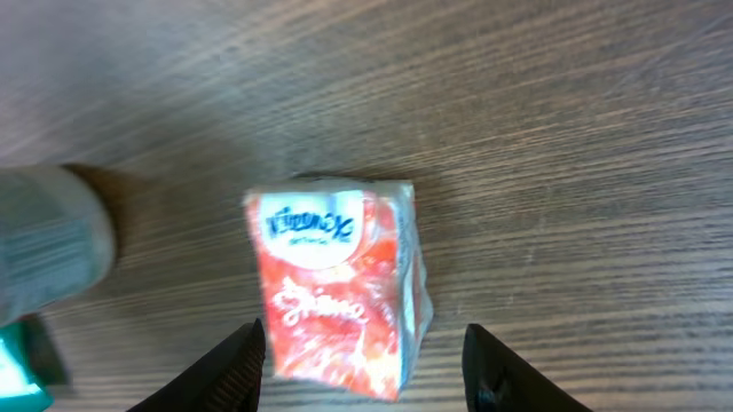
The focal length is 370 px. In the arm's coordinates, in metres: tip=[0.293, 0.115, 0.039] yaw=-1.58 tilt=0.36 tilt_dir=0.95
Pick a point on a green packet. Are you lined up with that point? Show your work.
Green packet: pixel (24, 395)
Going straight down, the gripper lands at: (383, 302)
Offset right in the picture: about -0.228 m
Offset up in the picture: about -0.107 m
Picture right, in the arm's axes = (cos(yaw), sin(yaw)) = (cos(-1.58), sin(-1.58)) = (-0.009, -1.000)
Picture up, in the arm's axes = (-sin(yaw), cos(yaw)) = (1.000, -0.009)
Move = offset right * picture right + offset up * picture up = -0.228 * (-0.009, -1.000) + (-0.107) * (1.000, -0.009) = (-0.105, 0.229) m
New position = tip + move = (0.293, 0.115) + (-0.105, 0.229) = (0.188, 0.344) m
Length of the move = sqrt((-0.105)^2 + 0.229^2) = 0.252 m
Lined up (within 0.02 m)? 0.252 >= 0.02, so no
